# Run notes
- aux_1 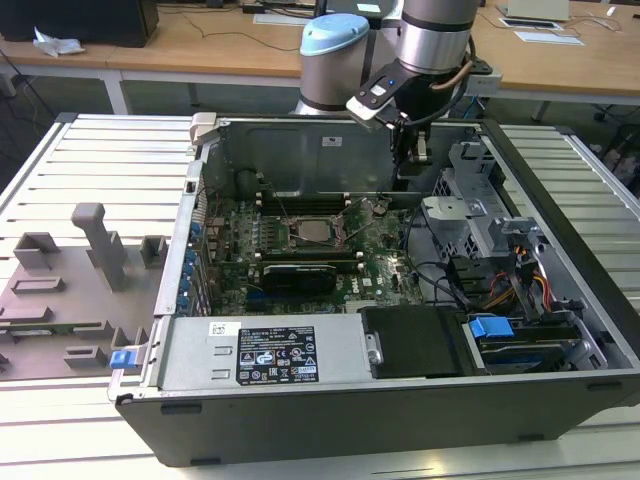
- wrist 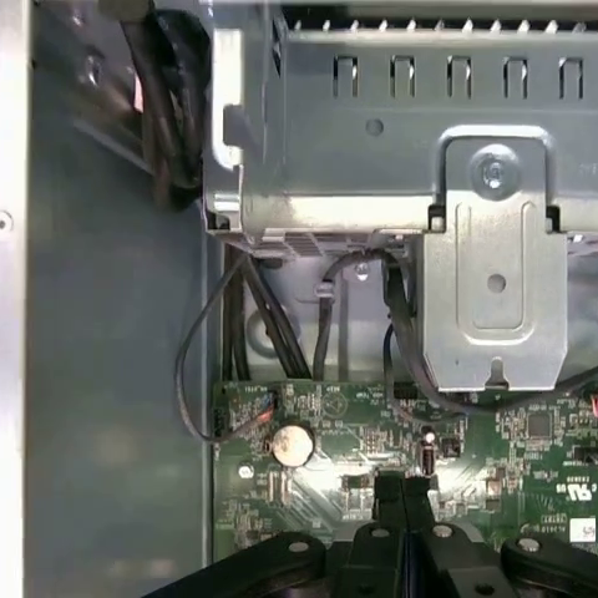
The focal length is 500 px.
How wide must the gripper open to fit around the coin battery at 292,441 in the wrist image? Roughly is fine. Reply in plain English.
Width-wise, the coin battery at 292,441 in the wrist image comes in at 2 centimeters.
